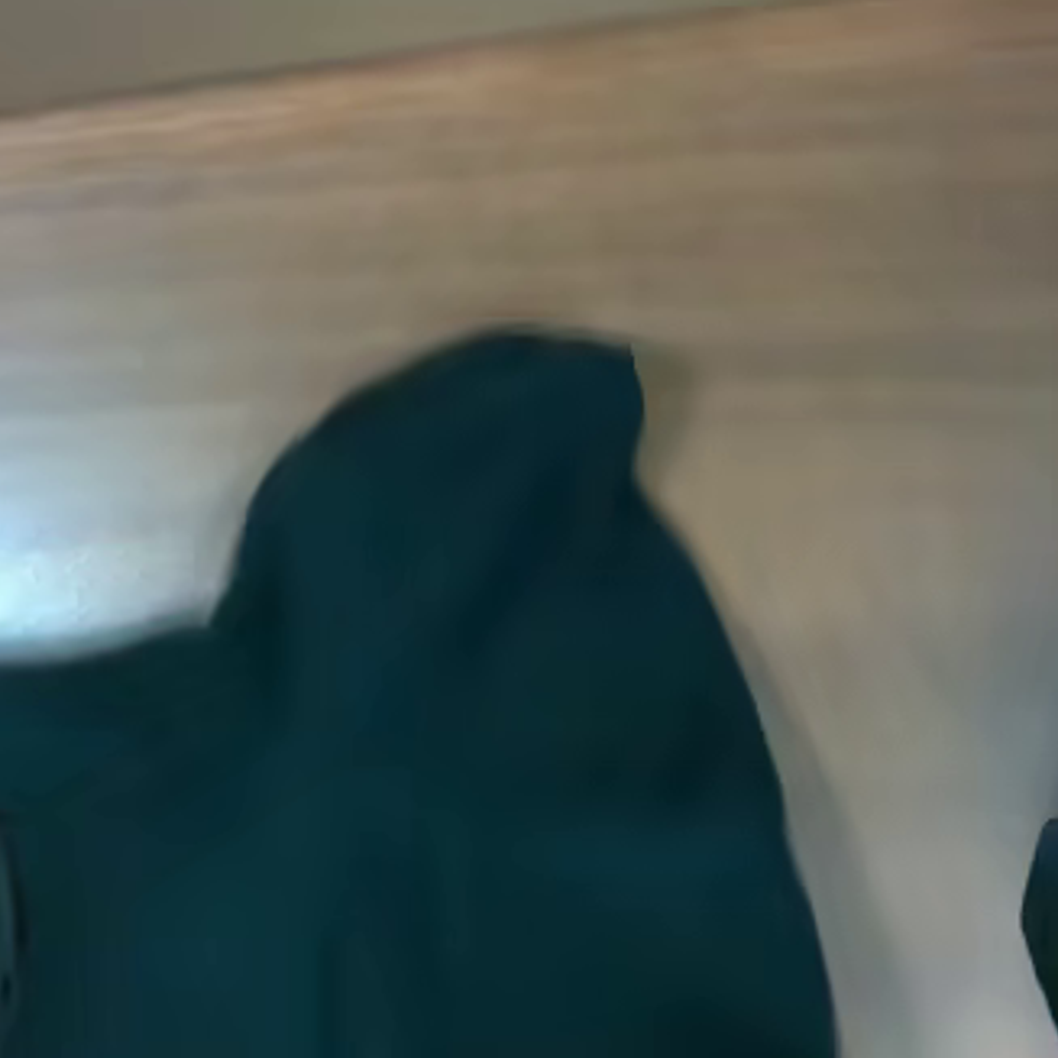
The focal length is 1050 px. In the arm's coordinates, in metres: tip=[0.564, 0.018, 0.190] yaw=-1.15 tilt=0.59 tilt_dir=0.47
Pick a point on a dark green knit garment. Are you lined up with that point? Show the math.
Dark green knit garment: pixel (386, 804)
Spot straight below the gripper: (570, 725)
Gap right in the picture ≈ -0.049 m
Gap up in the picture ≈ -0.022 m
Picture right, in the arm's axes = (cos(yaw), sin(yaw)) = (cos(-1.15), sin(-1.15)) = (0.408, -0.913)
Picture up, in the arm's axes = (-sin(yaw), cos(yaw)) = (0.913, 0.408)
Move = gap right × picture right + gap up × picture up = -0.049 × (0.408, -0.913) + (-0.022) × (0.913, 0.408) = (-0.040, 0.036) m
Target = tip + move = (0.564, 0.018) + (-0.040, 0.036) = (0.524, 0.054) m
Distance to move = √((-0.040)² + 0.036²) = 0.054 m
Lined up (within 0.02 m)? 0.054 ≥ 0.02, so no
